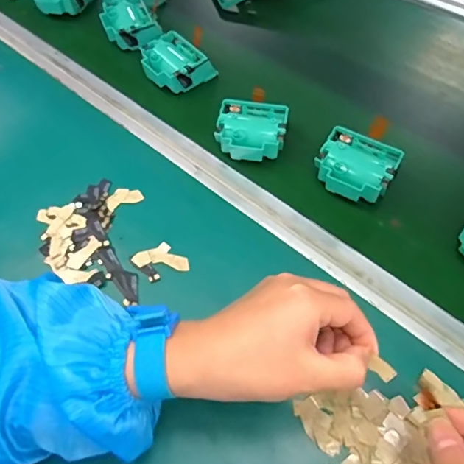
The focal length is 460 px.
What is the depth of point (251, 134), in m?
0.487
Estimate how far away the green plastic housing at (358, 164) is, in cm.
46.8
